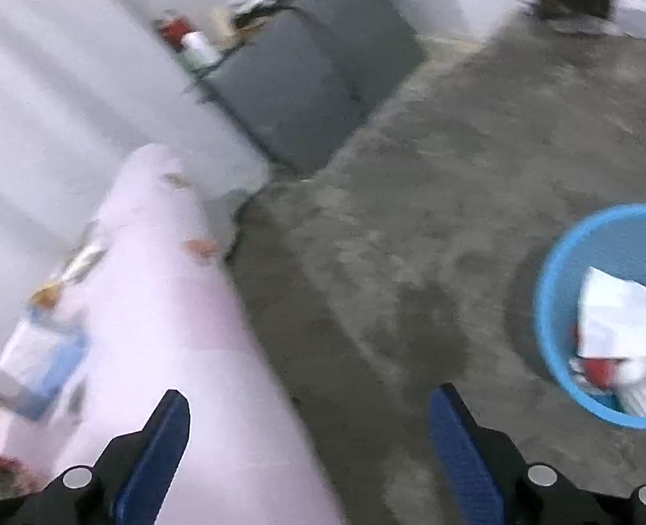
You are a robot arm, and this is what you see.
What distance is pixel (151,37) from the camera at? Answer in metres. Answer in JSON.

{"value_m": 0.862}

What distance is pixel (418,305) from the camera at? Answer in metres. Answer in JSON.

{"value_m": 0.733}

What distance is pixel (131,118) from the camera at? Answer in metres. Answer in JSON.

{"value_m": 0.934}

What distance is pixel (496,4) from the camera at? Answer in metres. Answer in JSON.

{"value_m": 1.014}

